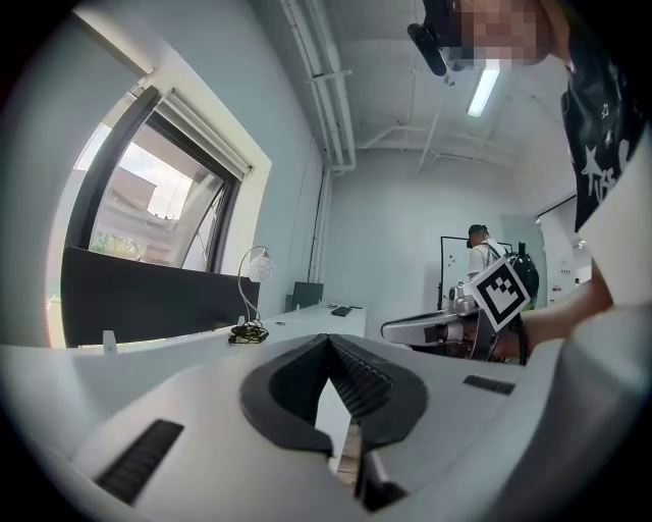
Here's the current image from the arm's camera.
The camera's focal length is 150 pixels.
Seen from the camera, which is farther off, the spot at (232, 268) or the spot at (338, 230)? spot at (338, 230)
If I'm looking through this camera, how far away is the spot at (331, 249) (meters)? 2.18
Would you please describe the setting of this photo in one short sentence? It is an indoor room with pale walls, desks and a window, much like an office or workshop.
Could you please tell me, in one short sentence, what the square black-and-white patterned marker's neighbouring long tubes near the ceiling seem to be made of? The long tubes near the ceiling seem to be made of metal or hard plastic.
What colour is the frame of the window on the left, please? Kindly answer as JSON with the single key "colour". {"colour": "black"}
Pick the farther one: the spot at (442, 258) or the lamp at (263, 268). spot at (442, 258)
